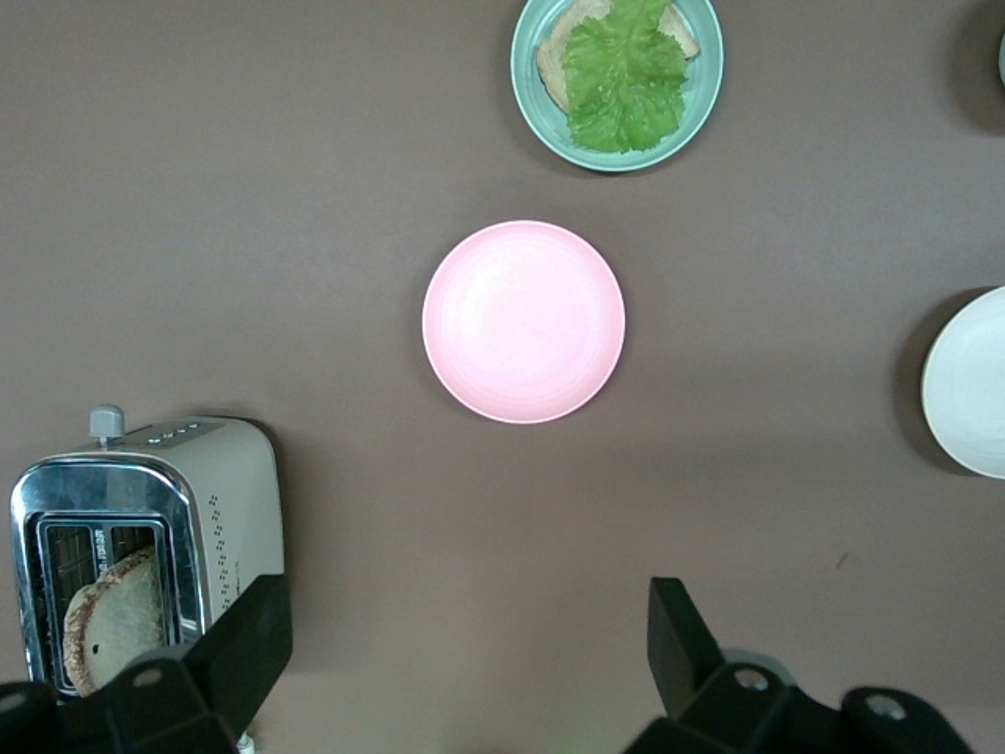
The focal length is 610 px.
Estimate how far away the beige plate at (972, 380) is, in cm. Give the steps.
Physical span ~ 15.3 cm
Edges: (962, 310), (962, 465)
Apparent span = 465 - 310 = 155 px
Depth = focal length * physical span / apparent span = 610 * 15.3 / 155 = 60.2 cm
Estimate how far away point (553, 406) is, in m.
0.614
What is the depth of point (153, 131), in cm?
60.0
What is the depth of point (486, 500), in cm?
64.6
